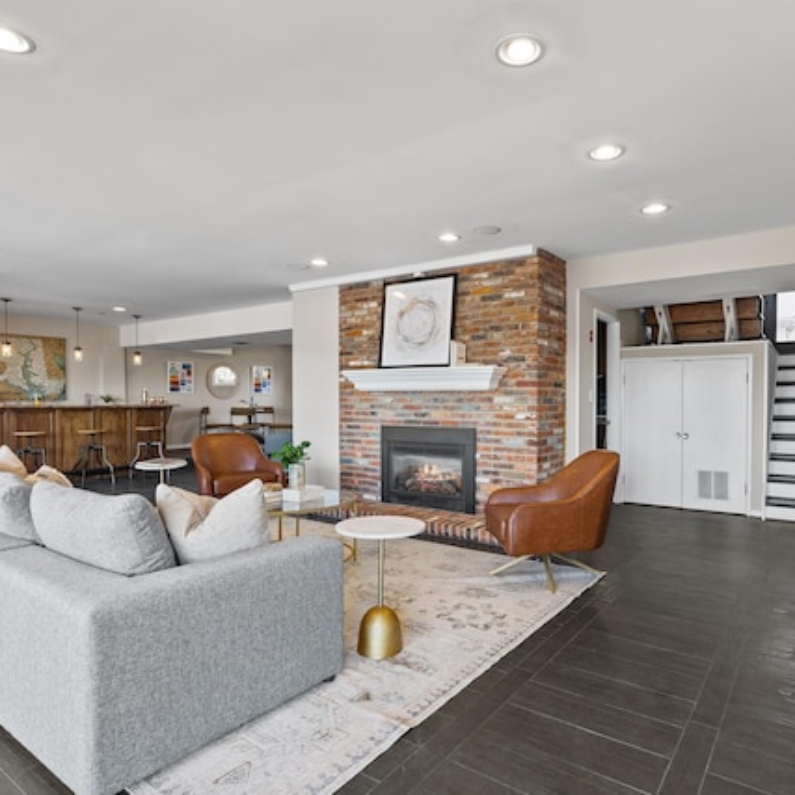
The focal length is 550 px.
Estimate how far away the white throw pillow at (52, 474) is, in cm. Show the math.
Opposite edges: (26, 478), (72, 483)
Actual size ~ 26.9 cm
Size in the image = sqrt((72 - 26)**2 + (483 - 478)**2) = 46 px
Depth = focal length * actual size / size in the image = 550 * 26.9 / 46 = 321.6 cm
